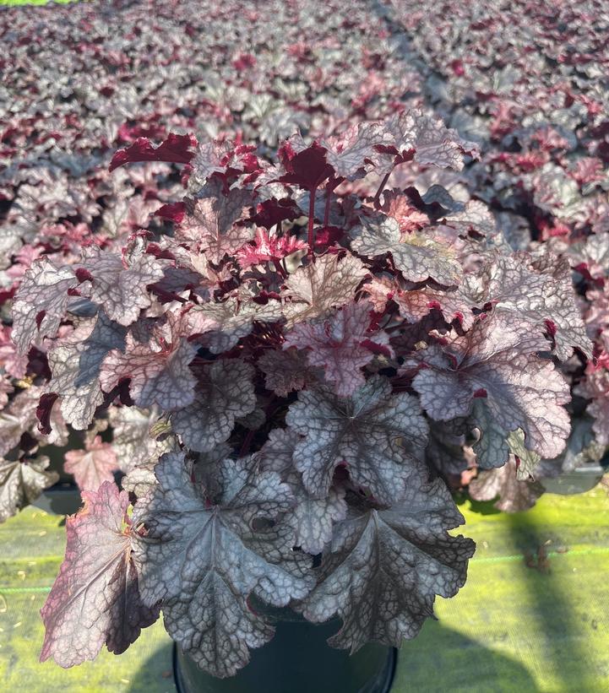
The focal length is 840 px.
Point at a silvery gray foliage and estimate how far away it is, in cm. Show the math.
Location: (218, 561)
Edge pixels: (182, 455), (235, 671)
Apparent size = sqrt((235 - 182)^2 + (671 - 455)^2) = 222 px
True size: about 13.8 cm
Distance from the camera = focal length * true size / apparent size = 840 * 13.8 / 222 = 52.2 cm
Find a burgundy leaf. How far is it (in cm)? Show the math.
Location: (156, 154)
Edge pixels: (112, 158), (196, 145)
Apparent size = sqrt((196 - 112)^2 + (158 - 145)^2) = 85 px
True size: about 6.1 cm
Distance from the camera = focal length * true size / apparent size = 840 * 6.1 / 85 = 60.3 cm
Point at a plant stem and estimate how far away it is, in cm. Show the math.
Location: (311, 219)
Edge pixels: (310, 252), (313, 187)
Apparent size = sqrt((313 - 310)^2 + (252 - 187)^2) = 65 px
True size: about 4.6 cm
Distance from the camera = focal length * true size / apparent size = 840 * 4.6 / 65 = 59.4 cm
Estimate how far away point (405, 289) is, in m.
0.577
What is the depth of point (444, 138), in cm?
61.5
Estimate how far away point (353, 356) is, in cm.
51.6
